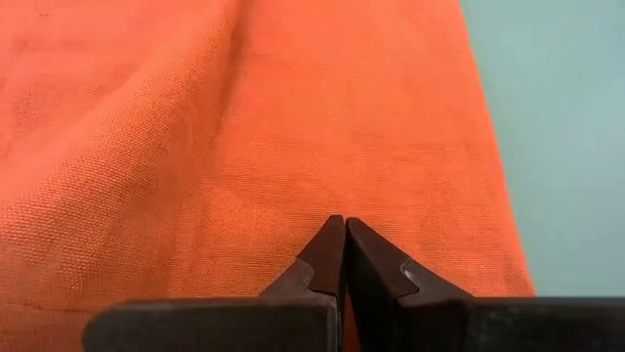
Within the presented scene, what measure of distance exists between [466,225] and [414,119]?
53 mm

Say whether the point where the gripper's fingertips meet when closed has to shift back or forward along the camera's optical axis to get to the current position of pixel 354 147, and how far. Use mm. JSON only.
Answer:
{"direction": "forward", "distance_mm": 29}

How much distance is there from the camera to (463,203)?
5.11 inches

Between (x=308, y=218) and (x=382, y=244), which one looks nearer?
(x=382, y=244)

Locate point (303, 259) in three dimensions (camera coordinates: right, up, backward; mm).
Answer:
(-3, -19, -75)

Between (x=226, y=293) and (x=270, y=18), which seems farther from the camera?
(x=270, y=18)

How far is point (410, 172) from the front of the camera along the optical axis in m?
0.135

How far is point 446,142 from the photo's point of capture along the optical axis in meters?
0.143

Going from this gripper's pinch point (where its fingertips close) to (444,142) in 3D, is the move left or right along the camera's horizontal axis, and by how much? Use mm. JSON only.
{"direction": "right", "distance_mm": 48}

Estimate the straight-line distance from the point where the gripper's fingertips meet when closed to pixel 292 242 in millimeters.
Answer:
22

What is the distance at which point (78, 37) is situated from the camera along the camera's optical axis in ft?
0.491

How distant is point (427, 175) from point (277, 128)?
0.067m

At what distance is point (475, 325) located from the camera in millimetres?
36

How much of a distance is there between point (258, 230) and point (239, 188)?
19 millimetres

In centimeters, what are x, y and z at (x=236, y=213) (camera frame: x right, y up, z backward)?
(-3.0, -1.3, -12.2)

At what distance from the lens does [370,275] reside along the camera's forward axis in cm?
7.4

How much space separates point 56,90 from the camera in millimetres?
136

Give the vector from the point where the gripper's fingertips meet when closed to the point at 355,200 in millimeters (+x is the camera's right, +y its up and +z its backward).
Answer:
(6, 10, -19)

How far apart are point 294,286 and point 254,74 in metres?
0.113

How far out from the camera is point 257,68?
0.150 m

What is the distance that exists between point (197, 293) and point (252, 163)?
0.173 feet

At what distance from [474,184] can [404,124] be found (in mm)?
40

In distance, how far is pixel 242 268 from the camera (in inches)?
4.49

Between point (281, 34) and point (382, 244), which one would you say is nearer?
point (382, 244)

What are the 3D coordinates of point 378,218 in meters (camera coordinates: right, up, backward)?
(0.025, -0.016, -0.125)
